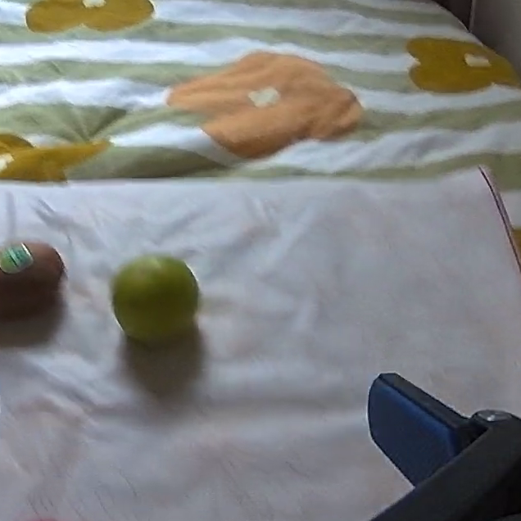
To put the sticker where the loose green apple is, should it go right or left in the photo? right
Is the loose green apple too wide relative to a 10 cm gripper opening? No
